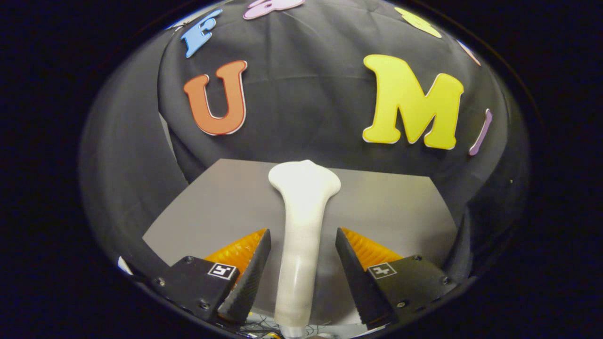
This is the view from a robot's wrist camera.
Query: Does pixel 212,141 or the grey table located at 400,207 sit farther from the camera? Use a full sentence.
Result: In this photo, of pixel 212,141 and the grey table located at 400,207, the more distant one is pixel 212,141.
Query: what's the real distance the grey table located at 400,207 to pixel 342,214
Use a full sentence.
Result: The direct distance between the grey table located at 400,207 and pixel 342,214 works out to 89 millimeters.
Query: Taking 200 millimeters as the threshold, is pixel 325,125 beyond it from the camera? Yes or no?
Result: Yes
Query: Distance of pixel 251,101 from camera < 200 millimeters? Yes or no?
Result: No
